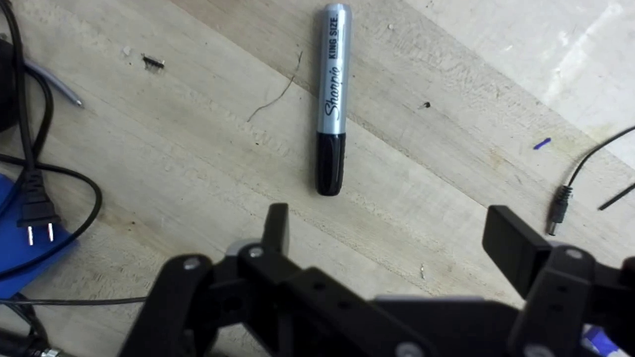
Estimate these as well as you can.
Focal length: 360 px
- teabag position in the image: not in frame
